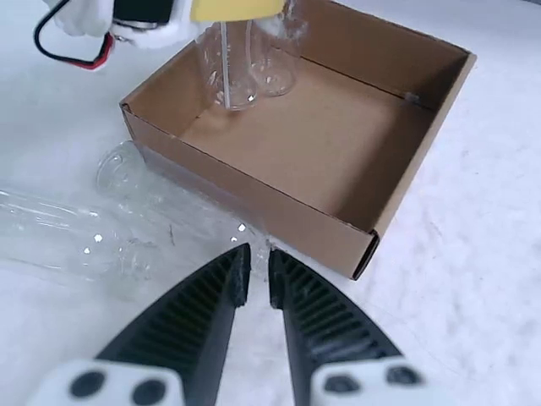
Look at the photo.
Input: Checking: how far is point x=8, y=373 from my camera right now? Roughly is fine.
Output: Approx. 7 inches
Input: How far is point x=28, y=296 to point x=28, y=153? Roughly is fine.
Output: Approx. 4 inches
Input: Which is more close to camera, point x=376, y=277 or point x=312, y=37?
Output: Point x=376, y=277
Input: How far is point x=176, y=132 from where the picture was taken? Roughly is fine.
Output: Approx. 10 inches
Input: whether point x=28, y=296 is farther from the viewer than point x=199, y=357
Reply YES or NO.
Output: YES
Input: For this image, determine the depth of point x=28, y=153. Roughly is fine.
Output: Approx. 10 inches
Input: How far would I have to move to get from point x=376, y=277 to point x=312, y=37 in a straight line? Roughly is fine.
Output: Approx. 8 inches
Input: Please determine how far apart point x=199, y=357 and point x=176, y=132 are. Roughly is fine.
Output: Approx. 8 inches
